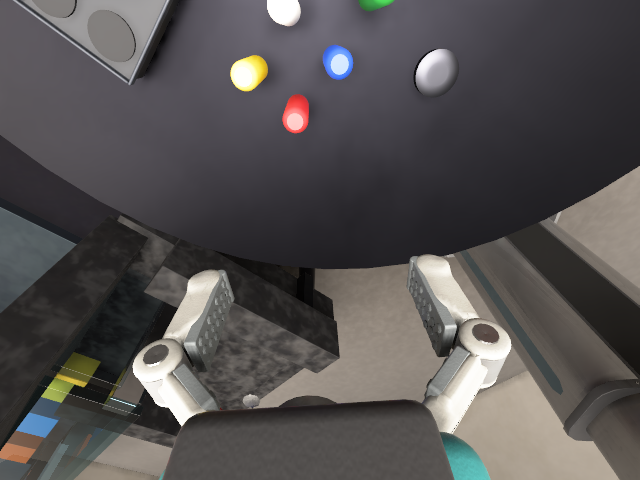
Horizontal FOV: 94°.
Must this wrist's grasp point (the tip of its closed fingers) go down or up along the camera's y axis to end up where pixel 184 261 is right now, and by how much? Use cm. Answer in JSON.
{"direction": "down", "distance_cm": 3.5}

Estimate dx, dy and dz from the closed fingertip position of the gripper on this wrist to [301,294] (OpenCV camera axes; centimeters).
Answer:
(-5.9, 16.2, 85.0)

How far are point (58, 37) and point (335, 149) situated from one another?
348 mm

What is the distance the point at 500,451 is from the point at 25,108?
8.919 feet

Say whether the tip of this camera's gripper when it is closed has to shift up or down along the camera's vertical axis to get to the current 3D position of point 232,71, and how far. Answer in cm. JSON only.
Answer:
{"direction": "up", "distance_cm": 18.0}

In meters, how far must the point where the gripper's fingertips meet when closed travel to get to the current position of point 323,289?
1.523

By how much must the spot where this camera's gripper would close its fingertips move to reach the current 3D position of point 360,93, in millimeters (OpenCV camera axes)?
(52, -202, 265)

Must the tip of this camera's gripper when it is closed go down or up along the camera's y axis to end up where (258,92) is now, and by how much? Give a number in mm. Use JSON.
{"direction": "up", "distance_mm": 202}

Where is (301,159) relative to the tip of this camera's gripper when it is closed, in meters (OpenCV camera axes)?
(-0.026, -0.130, 0.312)

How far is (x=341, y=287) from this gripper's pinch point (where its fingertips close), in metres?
1.520

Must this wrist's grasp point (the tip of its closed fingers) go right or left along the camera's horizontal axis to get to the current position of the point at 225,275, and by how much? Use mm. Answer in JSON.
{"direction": "left", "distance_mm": 35}

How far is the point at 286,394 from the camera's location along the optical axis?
87.09 inches

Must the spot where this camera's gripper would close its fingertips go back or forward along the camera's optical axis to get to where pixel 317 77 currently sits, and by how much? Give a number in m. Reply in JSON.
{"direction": "forward", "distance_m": 0.254}

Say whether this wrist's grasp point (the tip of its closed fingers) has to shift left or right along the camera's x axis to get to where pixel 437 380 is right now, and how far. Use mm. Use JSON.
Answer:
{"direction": "right", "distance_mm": 29}

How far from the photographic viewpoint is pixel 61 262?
585mm

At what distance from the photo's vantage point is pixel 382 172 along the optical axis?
0.445 metres

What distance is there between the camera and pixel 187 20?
0.338m

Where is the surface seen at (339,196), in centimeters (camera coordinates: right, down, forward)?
(3.0, -6.8, 46.6)

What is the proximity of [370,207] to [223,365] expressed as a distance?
2.941 feet

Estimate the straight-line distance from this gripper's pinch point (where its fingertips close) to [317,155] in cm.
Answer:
33.8
